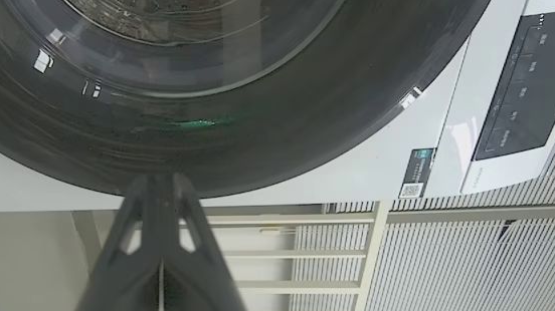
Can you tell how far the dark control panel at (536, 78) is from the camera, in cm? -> Roughly 51.4 centimetres.
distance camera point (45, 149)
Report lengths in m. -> Roughly 0.427 metres.
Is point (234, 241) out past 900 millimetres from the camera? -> Yes.
